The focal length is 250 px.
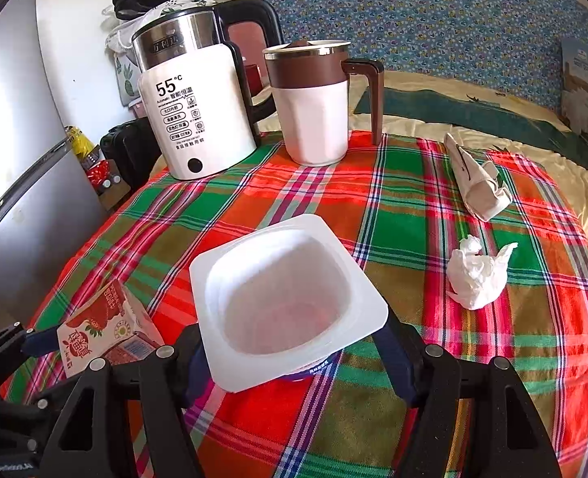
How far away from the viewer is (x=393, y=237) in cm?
17.7

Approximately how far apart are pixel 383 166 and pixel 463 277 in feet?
0.534

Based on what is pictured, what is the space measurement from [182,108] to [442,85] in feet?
3.756

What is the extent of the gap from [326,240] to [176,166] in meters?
0.273

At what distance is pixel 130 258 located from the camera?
20.6 cm

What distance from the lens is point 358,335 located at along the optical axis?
0.072 m

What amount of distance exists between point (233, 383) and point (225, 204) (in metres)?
0.199

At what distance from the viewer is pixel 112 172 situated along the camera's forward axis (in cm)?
85.2

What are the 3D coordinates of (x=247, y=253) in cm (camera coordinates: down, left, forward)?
(0.6, 2.0, 10.6)

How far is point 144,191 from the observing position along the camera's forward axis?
30.2cm

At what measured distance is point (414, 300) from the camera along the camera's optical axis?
0.138 m

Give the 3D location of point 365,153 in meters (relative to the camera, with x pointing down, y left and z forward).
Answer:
(-0.101, -0.084, 0.275)

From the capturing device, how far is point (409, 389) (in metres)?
0.062

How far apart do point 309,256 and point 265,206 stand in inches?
5.26

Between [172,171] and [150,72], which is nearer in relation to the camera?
[150,72]

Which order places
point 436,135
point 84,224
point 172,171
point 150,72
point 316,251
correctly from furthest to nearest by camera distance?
point 84,224, point 436,135, point 172,171, point 150,72, point 316,251

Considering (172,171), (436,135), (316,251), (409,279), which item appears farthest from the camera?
(436,135)

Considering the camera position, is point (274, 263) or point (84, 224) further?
point (84, 224)

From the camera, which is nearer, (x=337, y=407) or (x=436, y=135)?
(x=337, y=407)

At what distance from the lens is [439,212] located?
18.7cm

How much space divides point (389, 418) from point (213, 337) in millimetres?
94

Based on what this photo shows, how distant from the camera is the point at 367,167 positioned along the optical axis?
0.248 metres

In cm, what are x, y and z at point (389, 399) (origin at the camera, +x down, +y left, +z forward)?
(8.1, -4.8, 10.1)
